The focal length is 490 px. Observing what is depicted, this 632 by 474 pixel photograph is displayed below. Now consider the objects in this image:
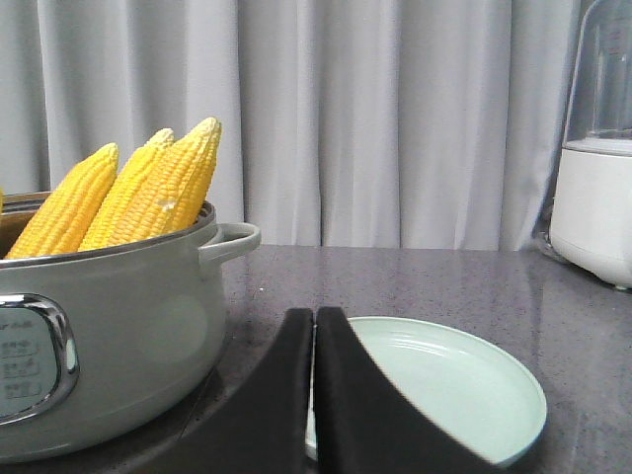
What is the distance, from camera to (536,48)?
0.737 meters

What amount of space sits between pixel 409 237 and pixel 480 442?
20.10 inches

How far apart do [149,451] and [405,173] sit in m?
0.576

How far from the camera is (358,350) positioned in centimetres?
9.4

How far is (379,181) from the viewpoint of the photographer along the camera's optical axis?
30.73 inches

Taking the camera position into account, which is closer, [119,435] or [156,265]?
[156,265]

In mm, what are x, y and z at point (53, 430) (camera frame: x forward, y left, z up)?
(280, 149, -118)

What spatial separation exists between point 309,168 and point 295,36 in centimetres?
20.1

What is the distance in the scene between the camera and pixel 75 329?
27.8cm

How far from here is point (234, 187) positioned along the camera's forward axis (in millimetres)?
796

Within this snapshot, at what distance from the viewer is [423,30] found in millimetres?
736

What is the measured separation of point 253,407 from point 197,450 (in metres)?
0.014

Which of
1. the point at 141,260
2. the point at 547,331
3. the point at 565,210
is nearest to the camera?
the point at 141,260

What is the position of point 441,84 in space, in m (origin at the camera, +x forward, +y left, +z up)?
(0.753, -0.192, 0.211)

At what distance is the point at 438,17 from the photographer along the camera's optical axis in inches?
28.92

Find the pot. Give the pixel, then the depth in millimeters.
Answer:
(110, 327), 290 millimeters

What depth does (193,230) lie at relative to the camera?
33.9 centimetres

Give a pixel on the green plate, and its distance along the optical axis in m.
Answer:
[444,379], 0.392 m
